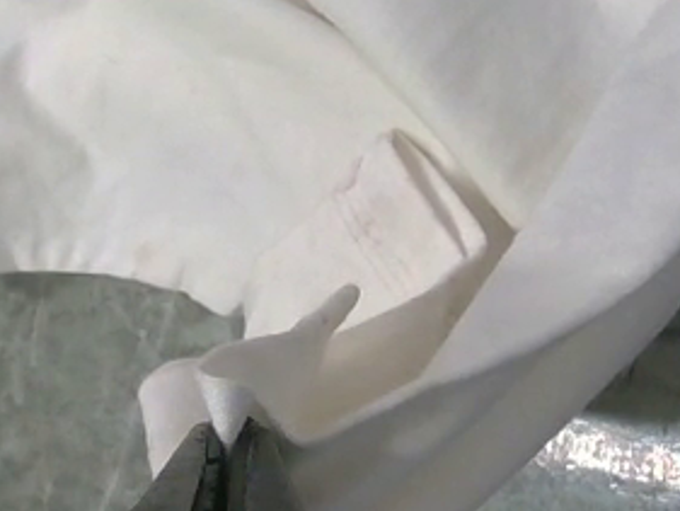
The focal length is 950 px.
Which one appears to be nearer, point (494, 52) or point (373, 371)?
point (373, 371)

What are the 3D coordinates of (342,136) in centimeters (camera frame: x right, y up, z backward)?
(0.0, 3.0, -25.2)

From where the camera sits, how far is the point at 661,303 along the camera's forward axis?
0.189 m

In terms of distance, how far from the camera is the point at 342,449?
0.487 feet

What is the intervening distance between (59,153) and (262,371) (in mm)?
216

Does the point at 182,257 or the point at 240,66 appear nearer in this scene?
the point at 240,66

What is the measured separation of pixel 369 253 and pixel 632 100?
8.2 centimetres

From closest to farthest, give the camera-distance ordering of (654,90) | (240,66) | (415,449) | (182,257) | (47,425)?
1. (415,449)
2. (654,90)
3. (240,66)
4. (182,257)
5. (47,425)

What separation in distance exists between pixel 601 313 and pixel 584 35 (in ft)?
0.258

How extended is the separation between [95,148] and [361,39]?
0.134 meters

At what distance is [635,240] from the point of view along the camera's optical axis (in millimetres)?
172

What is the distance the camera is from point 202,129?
29.4 centimetres

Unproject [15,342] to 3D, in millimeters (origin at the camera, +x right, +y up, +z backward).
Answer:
(-140, -38, -400)

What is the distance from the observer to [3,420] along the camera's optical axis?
41.0 centimetres

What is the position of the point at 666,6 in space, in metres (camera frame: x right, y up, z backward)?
(0.063, 0.048, -0.192)

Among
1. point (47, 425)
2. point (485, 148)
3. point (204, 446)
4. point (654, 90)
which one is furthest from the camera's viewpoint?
point (47, 425)

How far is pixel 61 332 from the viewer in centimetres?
37.7

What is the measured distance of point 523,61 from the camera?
22.5 cm

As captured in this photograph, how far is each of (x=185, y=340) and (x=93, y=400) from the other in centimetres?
6.3

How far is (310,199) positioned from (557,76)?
76 millimetres

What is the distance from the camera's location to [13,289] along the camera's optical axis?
40.0 cm

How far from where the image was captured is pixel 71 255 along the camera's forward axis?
0.350 m

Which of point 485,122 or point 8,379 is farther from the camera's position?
point 8,379
